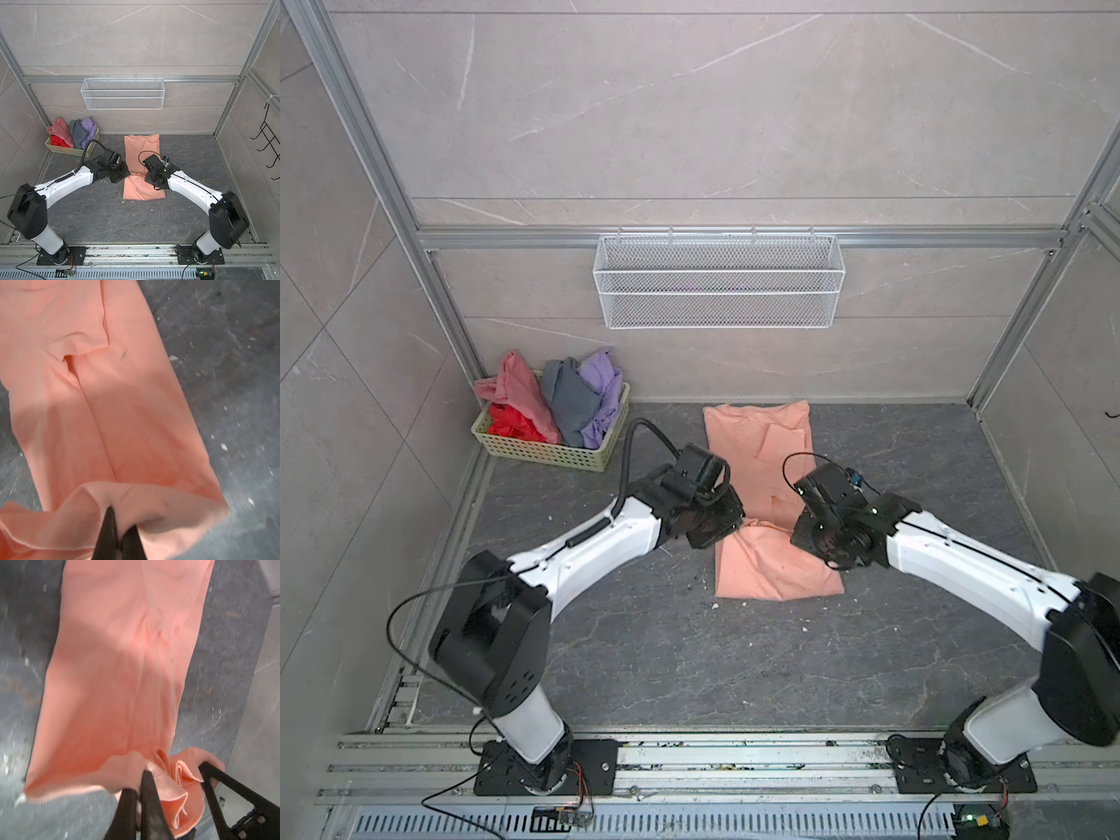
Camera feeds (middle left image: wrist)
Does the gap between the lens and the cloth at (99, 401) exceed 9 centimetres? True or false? true
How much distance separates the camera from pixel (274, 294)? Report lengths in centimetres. around 17.4 centimetres
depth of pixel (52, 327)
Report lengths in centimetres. around 20.6 centimetres
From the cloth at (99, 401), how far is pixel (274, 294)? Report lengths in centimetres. around 20.1 centimetres
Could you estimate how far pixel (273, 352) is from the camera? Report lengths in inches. around 6.9 inches
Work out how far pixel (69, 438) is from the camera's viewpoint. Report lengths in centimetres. around 20.3 centimetres
